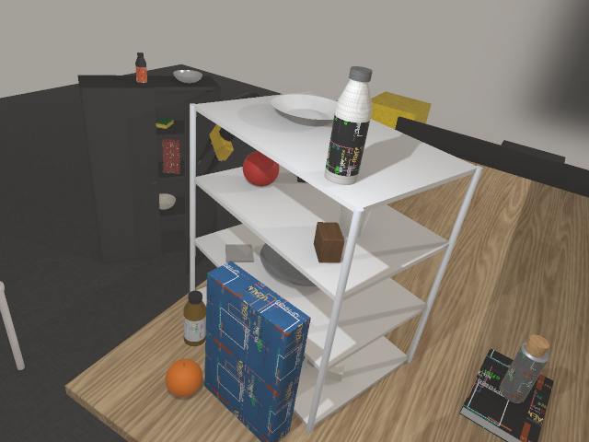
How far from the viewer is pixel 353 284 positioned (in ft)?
2.412

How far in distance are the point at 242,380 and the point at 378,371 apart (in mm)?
344

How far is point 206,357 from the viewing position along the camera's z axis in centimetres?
88.1

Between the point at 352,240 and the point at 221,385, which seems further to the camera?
the point at 221,385

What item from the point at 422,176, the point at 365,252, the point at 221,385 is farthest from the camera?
the point at 221,385

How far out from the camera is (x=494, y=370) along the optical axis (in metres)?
1.030

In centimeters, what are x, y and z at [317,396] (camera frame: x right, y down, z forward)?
(4.1, 31.5, 81.2)

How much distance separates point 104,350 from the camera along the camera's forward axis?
2.104 meters

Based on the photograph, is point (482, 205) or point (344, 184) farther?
point (482, 205)

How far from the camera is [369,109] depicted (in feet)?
2.039

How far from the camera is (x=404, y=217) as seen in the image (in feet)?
3.105

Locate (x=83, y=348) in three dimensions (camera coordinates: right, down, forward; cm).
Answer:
(-98.1, 59.2, 209.8)

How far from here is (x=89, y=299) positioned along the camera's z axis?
2.369 m

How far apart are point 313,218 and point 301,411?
0.383m

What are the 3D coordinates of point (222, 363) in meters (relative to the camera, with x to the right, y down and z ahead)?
(-0.135, 0.266, 0.845)

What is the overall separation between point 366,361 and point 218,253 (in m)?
0.417

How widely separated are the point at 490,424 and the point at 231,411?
52.2 cm

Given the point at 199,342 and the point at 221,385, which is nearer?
the point at 221,385

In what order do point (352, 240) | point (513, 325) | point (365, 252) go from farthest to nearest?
point (513, 325)
point (365, 252)
point (352, 240)

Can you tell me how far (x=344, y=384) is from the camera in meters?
0.965

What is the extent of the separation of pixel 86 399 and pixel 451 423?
72.8cm

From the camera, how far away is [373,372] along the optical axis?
100.2 centimetres

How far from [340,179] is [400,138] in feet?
0.885
